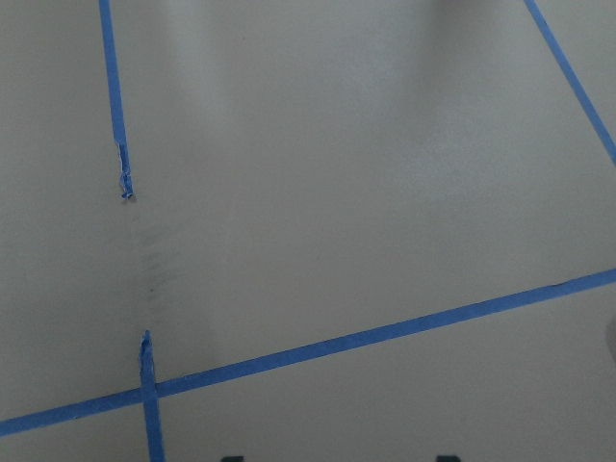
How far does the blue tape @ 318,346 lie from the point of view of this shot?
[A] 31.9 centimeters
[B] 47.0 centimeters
[A]
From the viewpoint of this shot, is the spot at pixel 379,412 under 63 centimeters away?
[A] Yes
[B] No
[A]
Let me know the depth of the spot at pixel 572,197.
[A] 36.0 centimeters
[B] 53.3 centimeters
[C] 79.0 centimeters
[A]
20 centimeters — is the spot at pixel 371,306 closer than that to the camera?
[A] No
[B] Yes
[A]
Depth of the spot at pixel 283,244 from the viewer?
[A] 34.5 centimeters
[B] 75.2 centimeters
[A]
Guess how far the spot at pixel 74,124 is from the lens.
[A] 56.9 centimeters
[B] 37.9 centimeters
[B]
